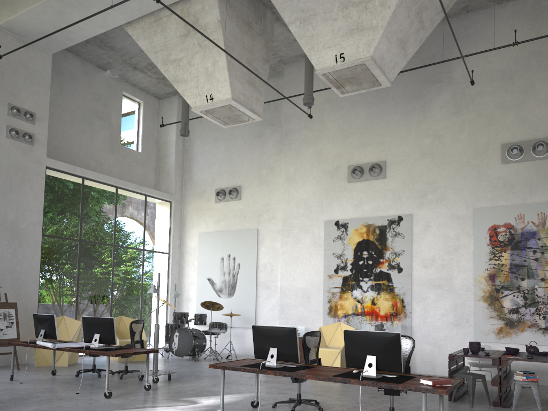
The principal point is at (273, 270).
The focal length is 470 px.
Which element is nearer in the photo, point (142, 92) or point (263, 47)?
point (263, 47)

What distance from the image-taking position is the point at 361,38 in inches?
328

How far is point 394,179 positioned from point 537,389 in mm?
6393

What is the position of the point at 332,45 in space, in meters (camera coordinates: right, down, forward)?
(1.06, -4.13, 8.61)

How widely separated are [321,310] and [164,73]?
696cm

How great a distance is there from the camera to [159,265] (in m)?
36.1

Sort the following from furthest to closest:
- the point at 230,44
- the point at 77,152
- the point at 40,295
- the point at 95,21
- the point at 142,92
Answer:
1. the point at 40,295
2. the point at 142,92
3. the point at 77,152
4. the point at 95,21
5. the point at 230,44

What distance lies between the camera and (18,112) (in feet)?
36.5

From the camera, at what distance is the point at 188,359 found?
12.9 meters

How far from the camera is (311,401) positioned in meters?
7.29

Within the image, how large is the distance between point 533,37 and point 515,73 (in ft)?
2.68

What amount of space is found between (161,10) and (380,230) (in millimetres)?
7108

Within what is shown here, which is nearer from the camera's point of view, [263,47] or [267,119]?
[263,47]

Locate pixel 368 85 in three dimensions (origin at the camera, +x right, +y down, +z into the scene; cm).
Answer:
(187, -366, 929)

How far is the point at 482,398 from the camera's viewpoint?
821 cm

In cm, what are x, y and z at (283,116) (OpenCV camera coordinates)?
(27, -450, 1370)

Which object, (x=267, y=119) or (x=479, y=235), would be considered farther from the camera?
(x=267, y=119)

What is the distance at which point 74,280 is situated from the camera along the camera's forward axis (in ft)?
92.4

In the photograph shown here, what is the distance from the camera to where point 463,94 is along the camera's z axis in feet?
36.4

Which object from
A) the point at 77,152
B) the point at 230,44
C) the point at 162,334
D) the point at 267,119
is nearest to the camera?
the point at 230,44

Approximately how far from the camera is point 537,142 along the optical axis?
33.1 ft

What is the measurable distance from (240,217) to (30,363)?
7.11 meters

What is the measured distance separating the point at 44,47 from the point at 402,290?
35.2 ft
